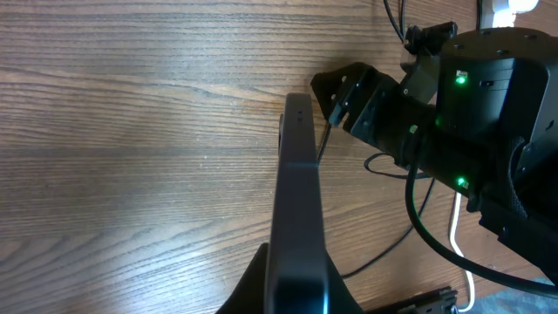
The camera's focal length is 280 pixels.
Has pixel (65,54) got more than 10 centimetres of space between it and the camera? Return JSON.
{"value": true}

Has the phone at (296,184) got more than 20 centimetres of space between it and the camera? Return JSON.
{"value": false}

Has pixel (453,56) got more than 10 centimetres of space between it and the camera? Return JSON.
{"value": true}

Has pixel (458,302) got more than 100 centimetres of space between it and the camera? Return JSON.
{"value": false}

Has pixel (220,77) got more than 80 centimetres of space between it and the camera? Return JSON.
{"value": false}

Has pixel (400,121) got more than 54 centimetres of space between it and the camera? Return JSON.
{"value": false}

